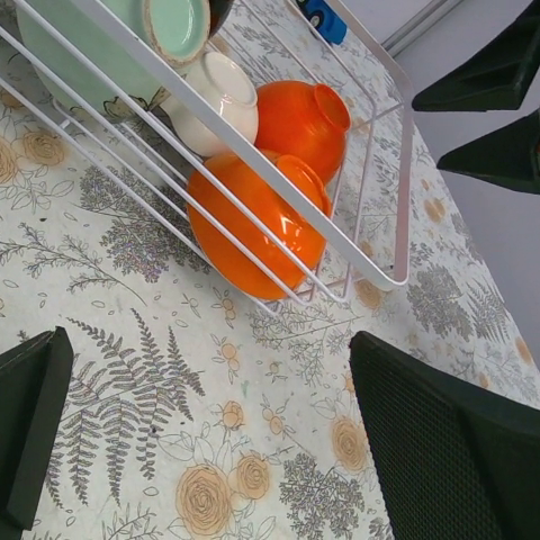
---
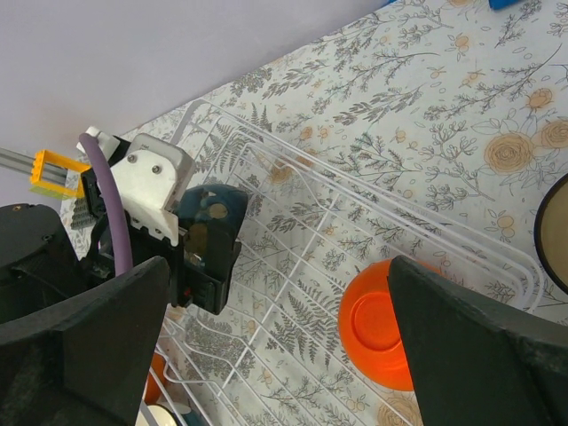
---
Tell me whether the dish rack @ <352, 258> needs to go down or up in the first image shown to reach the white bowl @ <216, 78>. up
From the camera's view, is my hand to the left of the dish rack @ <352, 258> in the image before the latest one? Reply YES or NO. YES
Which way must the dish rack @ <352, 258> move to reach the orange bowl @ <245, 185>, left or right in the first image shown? left
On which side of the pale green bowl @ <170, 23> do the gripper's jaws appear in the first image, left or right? right
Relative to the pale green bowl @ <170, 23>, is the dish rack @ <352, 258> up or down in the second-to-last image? down
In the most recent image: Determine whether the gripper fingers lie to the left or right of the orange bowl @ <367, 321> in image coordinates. left
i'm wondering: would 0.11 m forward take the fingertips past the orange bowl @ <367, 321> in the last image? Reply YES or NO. YES
